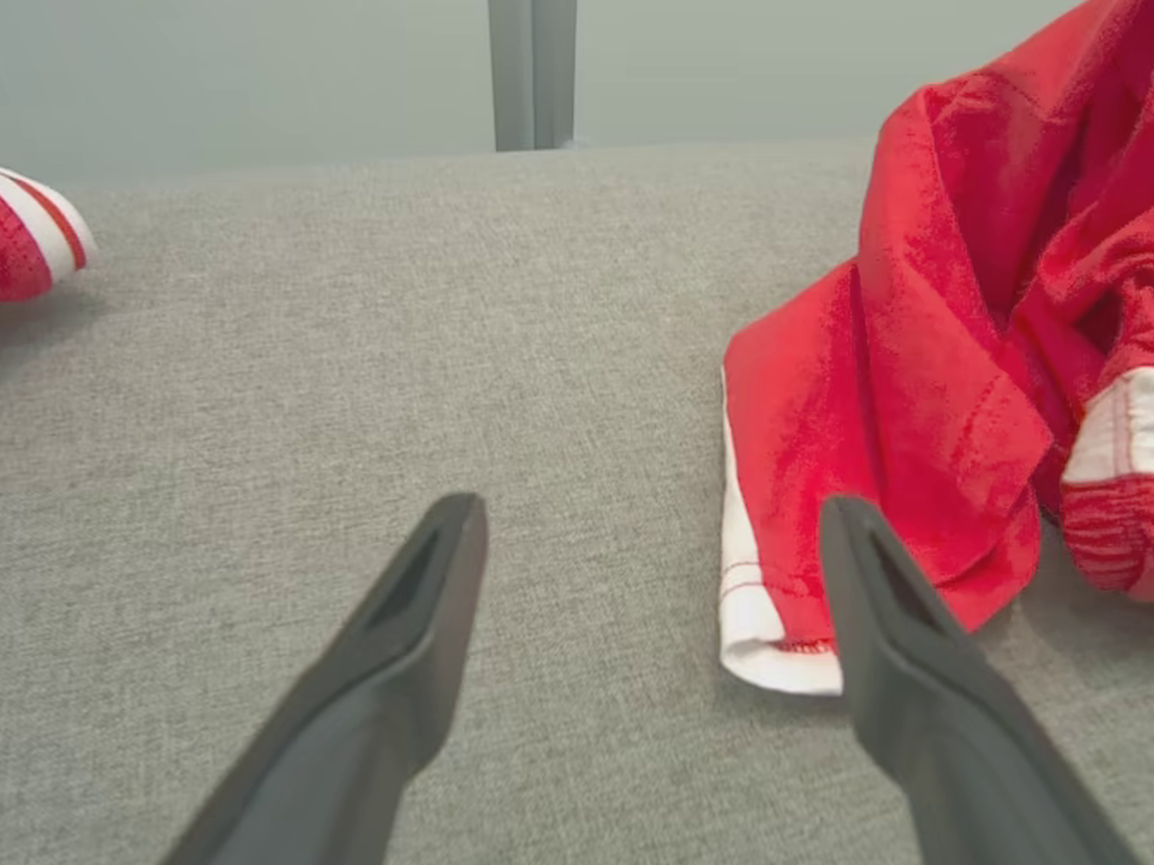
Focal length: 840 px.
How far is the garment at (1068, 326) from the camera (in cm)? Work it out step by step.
Actual size ≈ 12.3 cm
Edges: (1018, 46), (1116, 590)
Size in the image = √((1116 − 1018)² + (590 − 46)²) = 553 px
Depth = focal length × actual size / size in the image = 840 × 12.3 / 553 = 18.7 cm
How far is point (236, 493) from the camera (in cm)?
19.8
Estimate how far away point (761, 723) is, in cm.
16.8
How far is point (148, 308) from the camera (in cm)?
24.9
